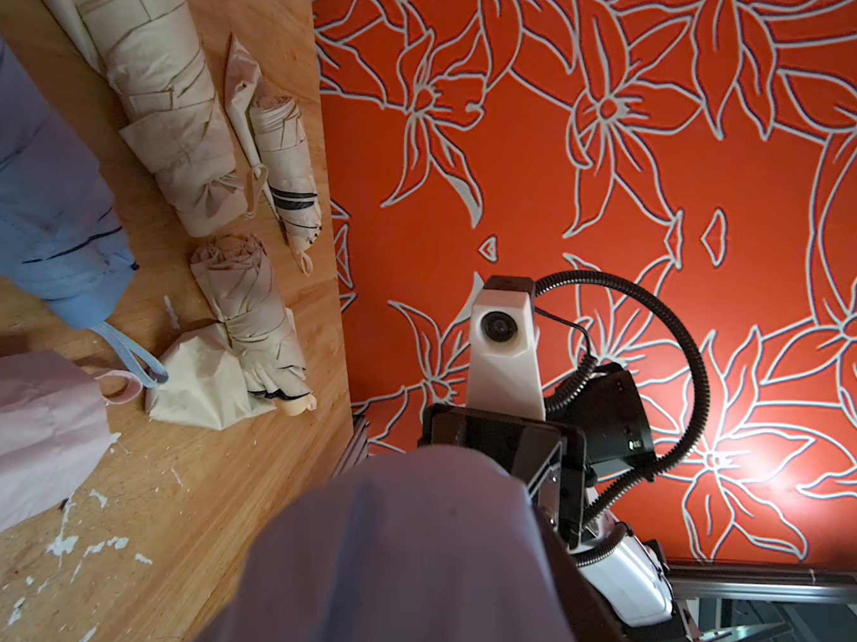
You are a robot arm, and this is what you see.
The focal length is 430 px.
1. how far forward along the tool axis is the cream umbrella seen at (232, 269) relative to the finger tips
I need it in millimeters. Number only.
240
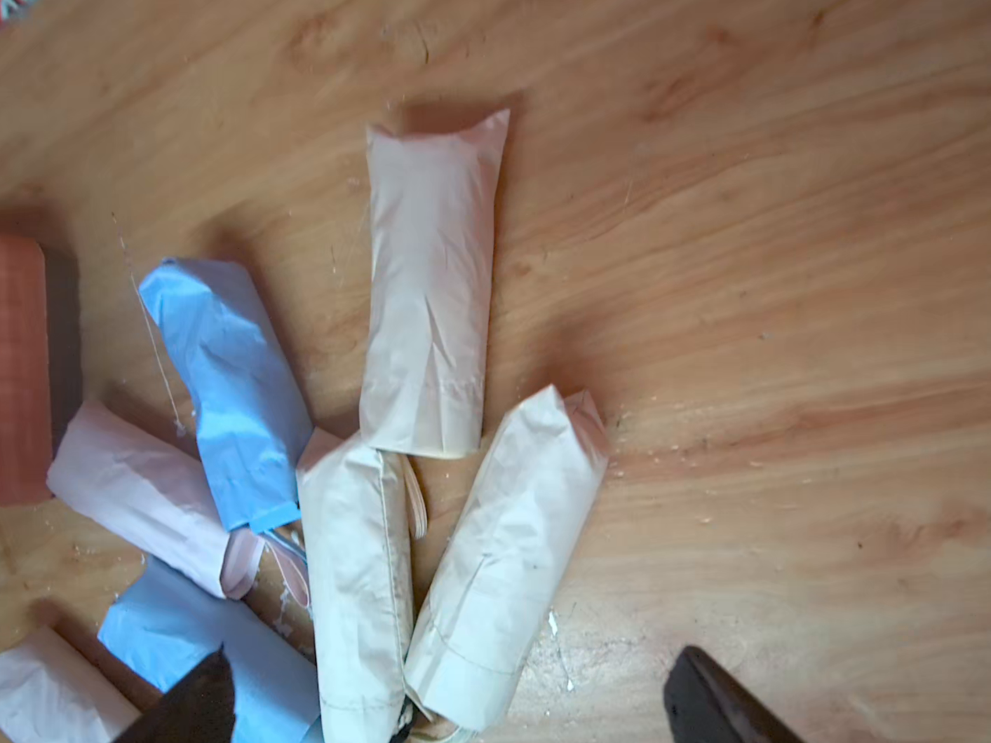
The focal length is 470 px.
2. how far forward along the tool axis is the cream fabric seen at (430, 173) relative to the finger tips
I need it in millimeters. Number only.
201
